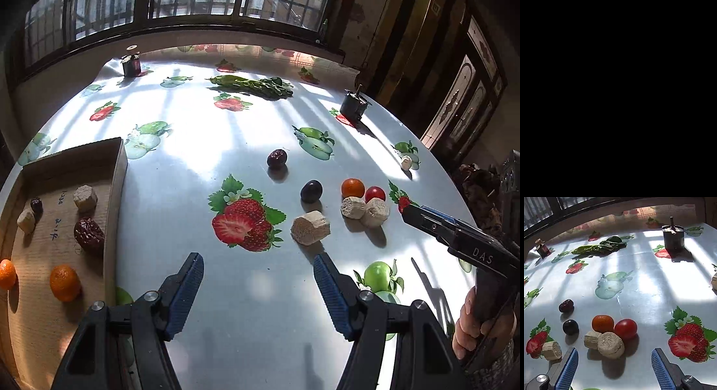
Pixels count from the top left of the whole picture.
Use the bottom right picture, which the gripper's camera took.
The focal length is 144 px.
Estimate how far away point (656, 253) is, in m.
0.34
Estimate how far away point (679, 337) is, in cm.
17.8
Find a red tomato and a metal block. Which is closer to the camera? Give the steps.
Red tomato: pixel (626, 328), depth ~ 18.6 cm
Metal block: pixel (673, 238), depth ~ 30.5 cm
Depths: 18.6 < 30.5
Answer: red tomato
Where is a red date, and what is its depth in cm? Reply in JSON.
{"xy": [566, 305], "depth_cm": 26.7}
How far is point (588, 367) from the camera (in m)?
0.19
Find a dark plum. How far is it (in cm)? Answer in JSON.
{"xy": [570, 327], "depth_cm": 22.4}
